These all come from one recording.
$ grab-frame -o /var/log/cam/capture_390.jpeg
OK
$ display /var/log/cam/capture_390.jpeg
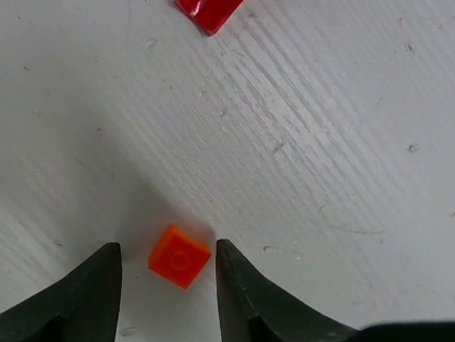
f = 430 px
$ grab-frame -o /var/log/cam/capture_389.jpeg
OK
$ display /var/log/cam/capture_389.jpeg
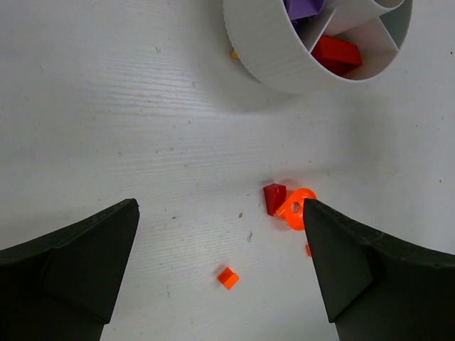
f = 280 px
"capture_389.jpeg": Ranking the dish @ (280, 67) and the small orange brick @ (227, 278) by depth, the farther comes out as the small orange brick.
